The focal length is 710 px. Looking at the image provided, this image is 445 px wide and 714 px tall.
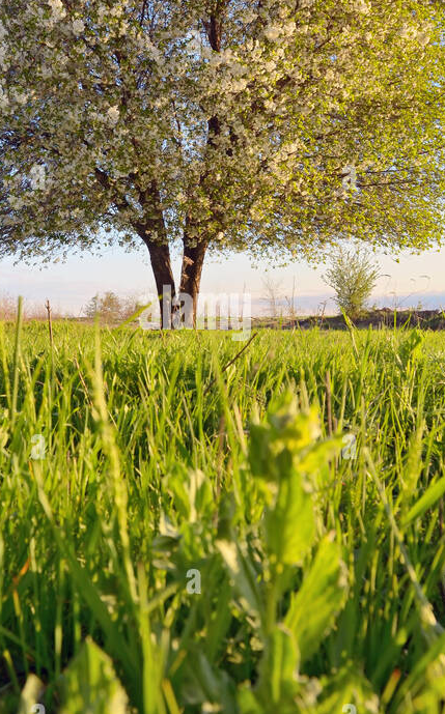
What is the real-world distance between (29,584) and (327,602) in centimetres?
58

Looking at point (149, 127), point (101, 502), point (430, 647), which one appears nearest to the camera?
point (430, 647)

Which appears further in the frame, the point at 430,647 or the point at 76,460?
the point at 76,460

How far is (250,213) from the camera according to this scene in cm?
1779

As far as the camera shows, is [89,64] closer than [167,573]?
No

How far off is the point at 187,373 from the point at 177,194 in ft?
42.2

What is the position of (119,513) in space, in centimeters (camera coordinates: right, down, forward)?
(-16, 24, 109)

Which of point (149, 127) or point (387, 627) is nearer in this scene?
point (387, 627)

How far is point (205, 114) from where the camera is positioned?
1595 centimetres

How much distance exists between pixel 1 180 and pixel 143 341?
45.9 feet

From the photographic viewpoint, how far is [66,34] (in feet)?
48.0

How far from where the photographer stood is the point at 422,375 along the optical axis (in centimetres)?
349

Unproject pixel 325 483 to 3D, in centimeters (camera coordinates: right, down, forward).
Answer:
(19, 23, 131)

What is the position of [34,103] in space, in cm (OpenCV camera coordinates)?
(-408, -550, 1526)

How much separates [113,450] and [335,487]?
64 centimetres

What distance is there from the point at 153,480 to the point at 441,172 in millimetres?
19091

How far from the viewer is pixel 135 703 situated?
0.94m

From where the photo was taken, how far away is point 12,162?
1652 centimetres

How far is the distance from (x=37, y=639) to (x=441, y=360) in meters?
3.87

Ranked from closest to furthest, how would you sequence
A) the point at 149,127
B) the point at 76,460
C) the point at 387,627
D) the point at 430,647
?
1. the point at 430,647
2. the point at 387,627
3. the point at 76,460
4. the point at 149,127

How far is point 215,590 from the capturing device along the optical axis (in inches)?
43.3

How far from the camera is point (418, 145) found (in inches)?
727

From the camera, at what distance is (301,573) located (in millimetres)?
1203
